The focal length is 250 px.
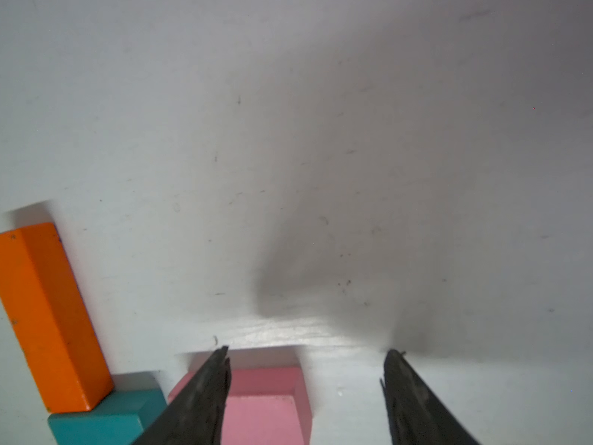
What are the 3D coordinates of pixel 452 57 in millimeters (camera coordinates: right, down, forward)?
(49, -48, 78)

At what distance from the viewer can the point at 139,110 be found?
9.8 cm

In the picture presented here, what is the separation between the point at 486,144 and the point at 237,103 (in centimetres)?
8.6

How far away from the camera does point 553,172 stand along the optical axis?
0.079m

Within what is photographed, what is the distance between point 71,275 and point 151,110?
0.086m

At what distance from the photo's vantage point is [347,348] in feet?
0.344

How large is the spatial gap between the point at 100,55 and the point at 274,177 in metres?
0.080

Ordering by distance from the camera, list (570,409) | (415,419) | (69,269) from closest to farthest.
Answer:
(415,419) < (570,409) < (69,269)

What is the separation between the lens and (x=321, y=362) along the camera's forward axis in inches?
4.26

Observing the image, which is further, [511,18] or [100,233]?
[100,233]

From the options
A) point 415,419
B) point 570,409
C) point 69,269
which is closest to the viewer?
point 415,419

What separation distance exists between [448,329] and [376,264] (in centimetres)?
3.6

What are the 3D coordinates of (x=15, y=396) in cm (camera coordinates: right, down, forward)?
(-16.4, 9.5, 14.7)

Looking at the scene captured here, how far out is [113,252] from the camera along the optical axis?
4.48 inches

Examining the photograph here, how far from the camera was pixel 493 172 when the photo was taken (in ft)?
0.270

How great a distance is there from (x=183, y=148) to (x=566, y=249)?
0.458 ft

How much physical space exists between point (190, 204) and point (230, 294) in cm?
3.9

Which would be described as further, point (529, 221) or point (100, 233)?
point (100, 233)

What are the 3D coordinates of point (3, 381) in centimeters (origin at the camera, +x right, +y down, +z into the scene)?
(-17.0, 8.6, 14.6)

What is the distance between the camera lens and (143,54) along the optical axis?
0.093 m

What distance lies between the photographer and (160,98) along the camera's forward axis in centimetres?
9.5

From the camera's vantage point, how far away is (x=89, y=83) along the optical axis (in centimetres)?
9.9

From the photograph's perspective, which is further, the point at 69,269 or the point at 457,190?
the point at 69,269
